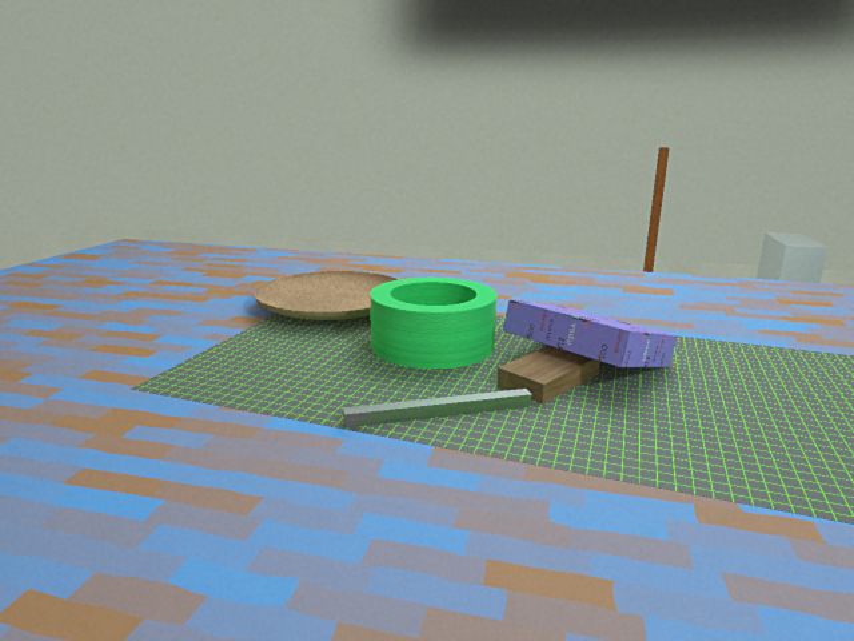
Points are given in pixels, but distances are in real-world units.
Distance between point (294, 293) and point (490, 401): 0.336 metres
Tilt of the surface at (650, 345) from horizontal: 90 degrees
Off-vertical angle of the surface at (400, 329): 0 degrees
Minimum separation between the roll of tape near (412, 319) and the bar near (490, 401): 0.070 metres
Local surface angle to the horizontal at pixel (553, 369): 1 degree
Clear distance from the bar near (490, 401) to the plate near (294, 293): 0.179 metres
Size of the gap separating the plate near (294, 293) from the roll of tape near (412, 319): 0.018 metres
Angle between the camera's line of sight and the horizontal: 18 degrees
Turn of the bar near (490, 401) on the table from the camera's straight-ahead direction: 75 degrees
